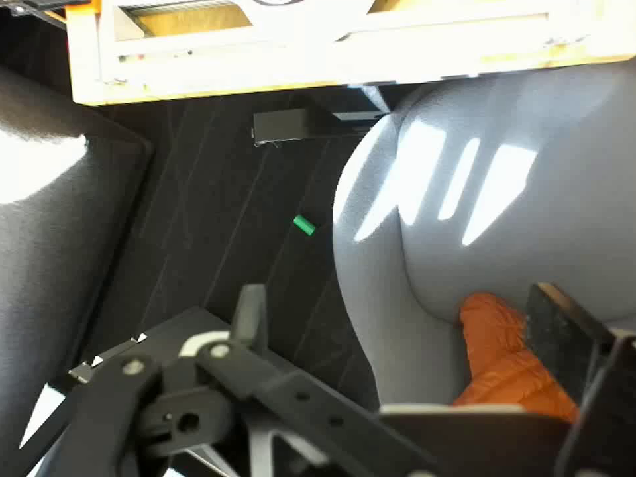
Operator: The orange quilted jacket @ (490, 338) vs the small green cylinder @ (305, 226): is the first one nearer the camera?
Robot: Yes.
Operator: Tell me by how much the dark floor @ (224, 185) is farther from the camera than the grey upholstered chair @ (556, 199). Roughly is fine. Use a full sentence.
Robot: In this image, the dark floor @ (224, 185) is behind the grey upholstered chair @ (556, 199) by roughly 21 inches.
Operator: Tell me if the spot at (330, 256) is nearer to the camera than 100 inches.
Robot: Yes.
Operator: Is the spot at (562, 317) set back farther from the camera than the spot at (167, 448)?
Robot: Yes.
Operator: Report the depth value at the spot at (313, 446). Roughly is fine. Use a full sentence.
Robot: Relative to the camera, the spot at (313, 446) sits at a depth of 3 inches.
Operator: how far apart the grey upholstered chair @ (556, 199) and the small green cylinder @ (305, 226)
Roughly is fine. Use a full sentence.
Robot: A string stretched from the grey upholstered chair @ (556, 199) to the small green cylinder @ (305, 226) would measure 25 inches.
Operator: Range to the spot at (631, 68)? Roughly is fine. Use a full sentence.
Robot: Seen from the camera, the spot at (631, 68) lies at a depth of 29 inches.
